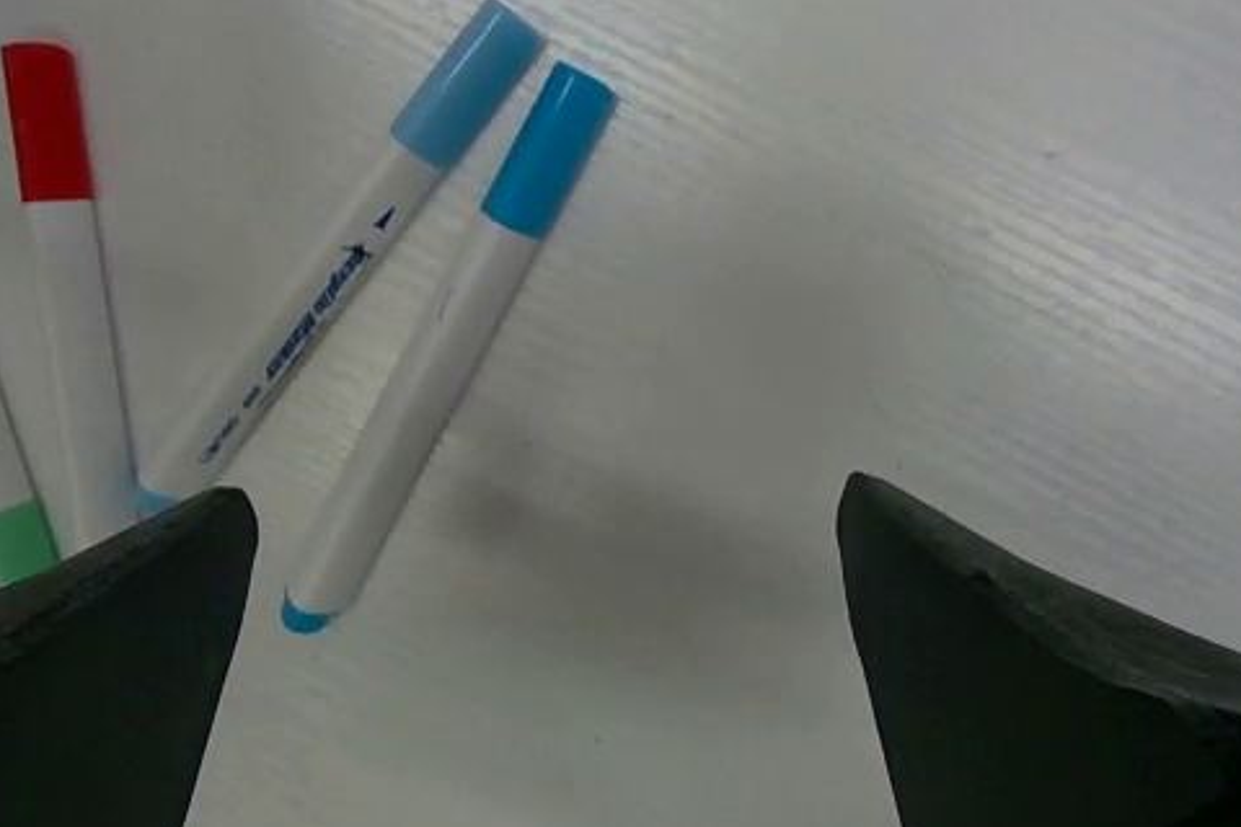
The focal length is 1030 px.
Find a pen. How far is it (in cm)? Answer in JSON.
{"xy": [564, 122], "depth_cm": 18.3}
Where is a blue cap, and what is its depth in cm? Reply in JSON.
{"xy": [484, 63], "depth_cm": 18.4}
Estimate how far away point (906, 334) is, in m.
0.185
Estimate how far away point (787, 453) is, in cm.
19.2
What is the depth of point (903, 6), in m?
0.176
